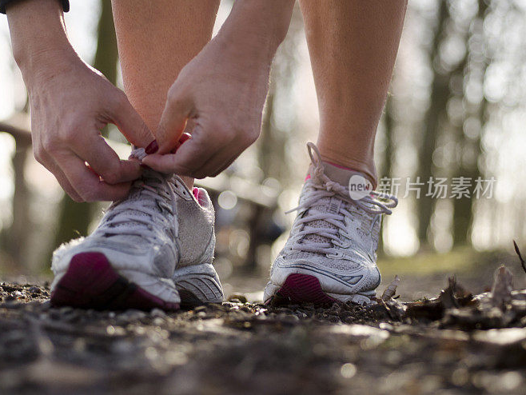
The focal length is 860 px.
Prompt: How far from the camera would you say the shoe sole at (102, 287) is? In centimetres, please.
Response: Estimated at 77.5 centimetres.

